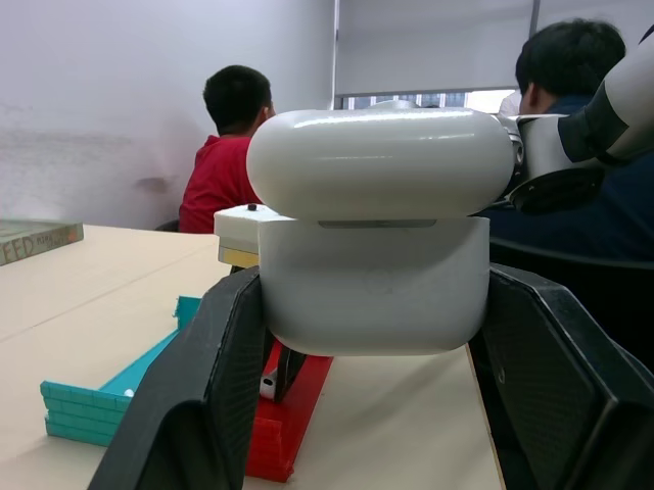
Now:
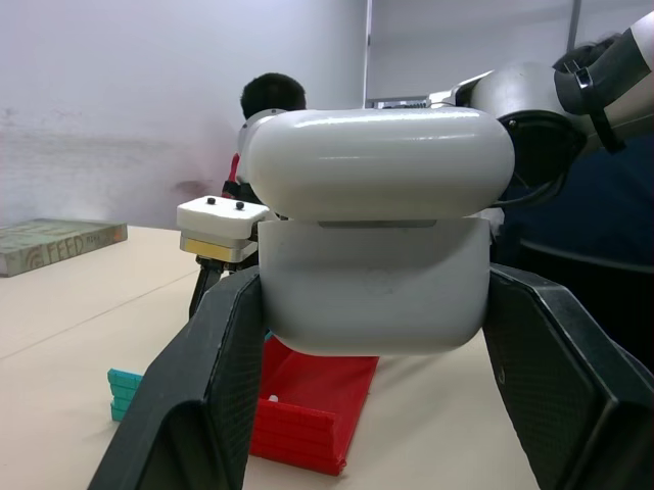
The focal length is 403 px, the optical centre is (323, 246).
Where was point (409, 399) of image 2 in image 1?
[363, 400]
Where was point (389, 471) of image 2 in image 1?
[339, 476]
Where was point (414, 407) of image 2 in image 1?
[368, 408]
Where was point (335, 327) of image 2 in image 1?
moved
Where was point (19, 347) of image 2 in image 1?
out of view
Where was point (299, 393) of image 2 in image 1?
hidden
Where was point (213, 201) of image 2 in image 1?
moved
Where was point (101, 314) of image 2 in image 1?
[47, 320]
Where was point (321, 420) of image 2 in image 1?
[265, 427]
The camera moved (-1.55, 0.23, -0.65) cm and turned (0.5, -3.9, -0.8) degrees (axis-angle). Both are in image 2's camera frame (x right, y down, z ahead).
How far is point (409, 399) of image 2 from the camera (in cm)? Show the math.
Match in image 1: (363, 400)
Lens distortion: small
Without the rotation = (363, 400) rotated by (-0.5, 3.9, 0.8) degrees = (389, 406)
Parallax in x = 389 - 409 = -20 px
Pixels from centre = 389 - 323 = 66 px
Depth = (focal length × move right - pixels from centre × move ahead) / parallax = (403 × (-1.55) - 66 × (-0.65)) / (-20) = (-624.65 - (-42.9)) / (-20) = -581.75 / (-20) = 29.1 cm
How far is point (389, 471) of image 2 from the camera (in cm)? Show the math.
Match in image 1: (339, 476)
Lens distortion: small
Without the rotation = (339, 476) rotated by (-0.5, 3.9, 0.8) degrees = (363, 482)
Parallax in x = 363 - 389 = -26 px
Pixels from centre = 363 - 323 = 40 px
Depth = (focal length × move right - pixels from centre × move ahead) / parallax = (403 × (-1.55) - 40 × (-0.65)) / (-26) = (-624.65 - (-26)) / (-26) = -598.65 / (-26) = 23.0 cm
